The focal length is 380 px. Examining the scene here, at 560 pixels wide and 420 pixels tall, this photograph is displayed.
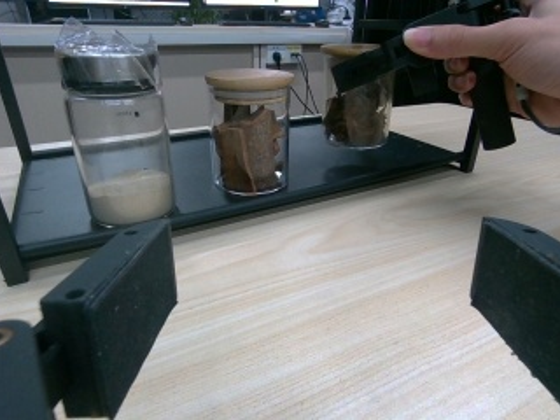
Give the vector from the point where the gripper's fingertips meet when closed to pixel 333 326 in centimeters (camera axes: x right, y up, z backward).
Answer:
(1.3, -5.0, -7.3)

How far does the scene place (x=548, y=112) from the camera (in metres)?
0.242

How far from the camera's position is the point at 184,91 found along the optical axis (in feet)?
5.288

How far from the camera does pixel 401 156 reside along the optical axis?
1.292ft

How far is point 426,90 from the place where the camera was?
0.948 ft

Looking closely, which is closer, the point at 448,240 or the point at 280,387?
the point at 280,387

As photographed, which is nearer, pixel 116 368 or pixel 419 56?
pixel 116 368

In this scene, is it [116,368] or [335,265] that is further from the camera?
[335,265]

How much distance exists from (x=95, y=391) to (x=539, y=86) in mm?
272

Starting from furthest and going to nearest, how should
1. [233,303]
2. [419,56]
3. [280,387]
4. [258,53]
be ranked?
[258,53] > [419,56] > [233,303] > [280,387]

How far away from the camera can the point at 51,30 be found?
1.366m

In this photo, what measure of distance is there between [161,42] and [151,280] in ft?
5.223

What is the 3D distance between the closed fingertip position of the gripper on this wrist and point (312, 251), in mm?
137

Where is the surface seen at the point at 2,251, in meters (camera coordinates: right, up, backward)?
(-0.148, -0.022, -0.207)

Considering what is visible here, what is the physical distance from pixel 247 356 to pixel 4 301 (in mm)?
136

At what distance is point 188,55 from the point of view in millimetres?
1555

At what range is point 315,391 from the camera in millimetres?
154

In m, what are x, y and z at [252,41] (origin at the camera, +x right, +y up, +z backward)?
(-0.112, 0.707, -1.592)

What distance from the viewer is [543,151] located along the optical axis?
45.0 cm

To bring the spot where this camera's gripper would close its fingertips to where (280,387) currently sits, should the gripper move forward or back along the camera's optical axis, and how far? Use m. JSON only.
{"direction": "forward", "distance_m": 0.042}

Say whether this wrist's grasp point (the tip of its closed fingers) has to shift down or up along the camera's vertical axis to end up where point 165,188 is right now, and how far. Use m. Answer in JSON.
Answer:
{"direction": "up", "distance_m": 0.022}

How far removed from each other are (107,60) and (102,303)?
0.594 ft

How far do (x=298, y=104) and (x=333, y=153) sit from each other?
149.2 cm

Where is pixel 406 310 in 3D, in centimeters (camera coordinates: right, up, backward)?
(6.7, -5.3, -19.6)

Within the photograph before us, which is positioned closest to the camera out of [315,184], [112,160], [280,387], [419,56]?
[280,387]

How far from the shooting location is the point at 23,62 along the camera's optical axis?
1353 millimetres

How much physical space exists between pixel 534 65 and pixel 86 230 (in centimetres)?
29.8
